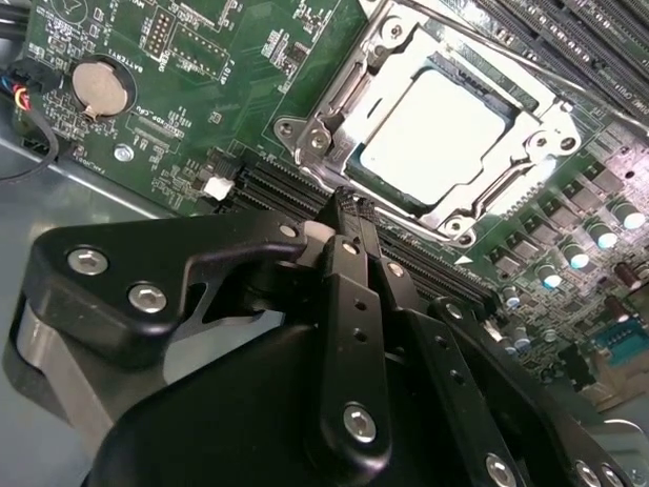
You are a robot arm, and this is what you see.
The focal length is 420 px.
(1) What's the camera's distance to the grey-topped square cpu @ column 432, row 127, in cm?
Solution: 15.2cm
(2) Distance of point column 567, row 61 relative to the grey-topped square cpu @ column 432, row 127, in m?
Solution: 0.049m
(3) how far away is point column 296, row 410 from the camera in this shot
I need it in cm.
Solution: 6.8cm
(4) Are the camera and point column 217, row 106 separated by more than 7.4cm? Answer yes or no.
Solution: Yes
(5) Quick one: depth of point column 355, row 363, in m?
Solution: 0.074m
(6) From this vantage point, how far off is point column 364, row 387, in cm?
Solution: 7.0cm
